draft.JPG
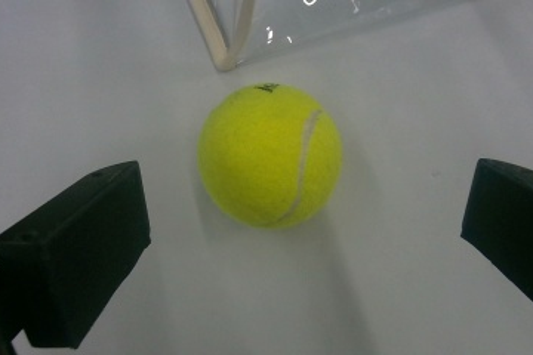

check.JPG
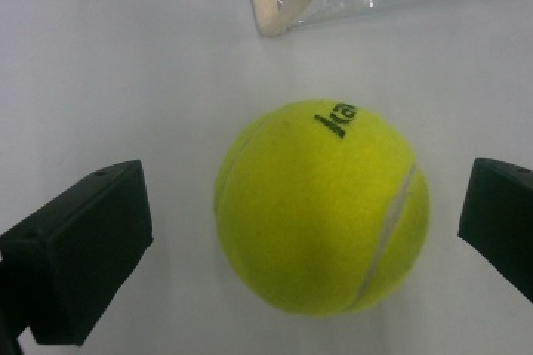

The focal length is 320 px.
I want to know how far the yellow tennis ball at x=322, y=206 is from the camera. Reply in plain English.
7.5 cm from the camera.
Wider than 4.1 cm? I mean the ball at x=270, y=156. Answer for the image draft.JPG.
yes
